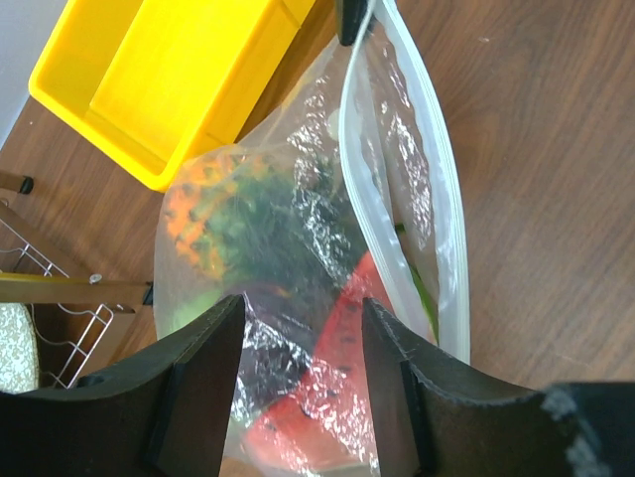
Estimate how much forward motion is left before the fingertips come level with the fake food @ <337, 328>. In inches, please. 0.5 in ahead.
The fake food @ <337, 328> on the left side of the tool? no
